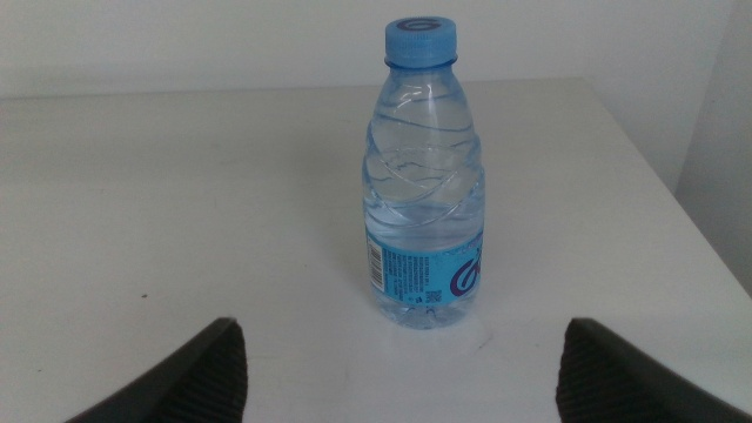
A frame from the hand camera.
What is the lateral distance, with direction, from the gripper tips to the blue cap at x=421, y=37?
1.2 centimetres to the right
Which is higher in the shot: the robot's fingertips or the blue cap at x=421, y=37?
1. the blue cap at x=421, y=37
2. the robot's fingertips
1. the blue cap at x=421, y=37
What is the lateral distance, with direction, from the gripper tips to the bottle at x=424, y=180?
1.6 centimetres to the right
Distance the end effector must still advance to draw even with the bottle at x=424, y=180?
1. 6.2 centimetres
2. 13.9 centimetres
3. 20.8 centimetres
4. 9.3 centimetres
2. 13.9 centimetres
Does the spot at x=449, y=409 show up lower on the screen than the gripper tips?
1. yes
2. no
1. yes
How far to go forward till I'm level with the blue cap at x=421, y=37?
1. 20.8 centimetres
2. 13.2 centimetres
2. 13.2 centimetres
